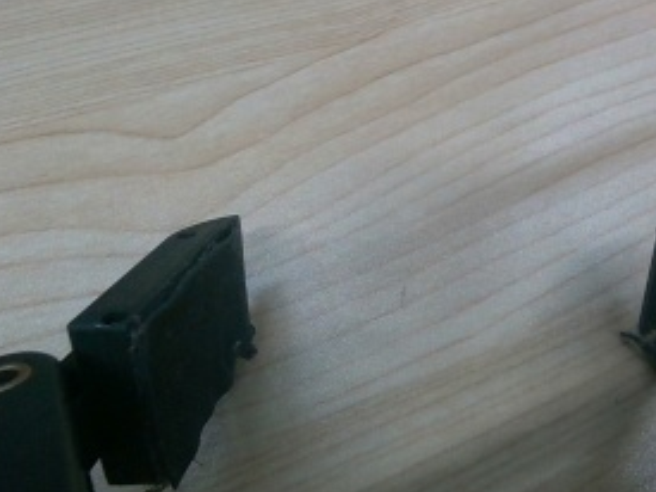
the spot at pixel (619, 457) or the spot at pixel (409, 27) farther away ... The spot at pixel (409, 27)
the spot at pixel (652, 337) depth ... 9.0 centimeters
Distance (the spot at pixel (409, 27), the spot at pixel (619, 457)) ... 11.4 centimeters
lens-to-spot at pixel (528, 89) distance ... 12.5 centimeters
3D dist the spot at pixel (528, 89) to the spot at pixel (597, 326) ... 6.2 centimeters
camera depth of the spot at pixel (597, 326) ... 9.9 centimeters
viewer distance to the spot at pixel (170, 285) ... 7.2 centimeters
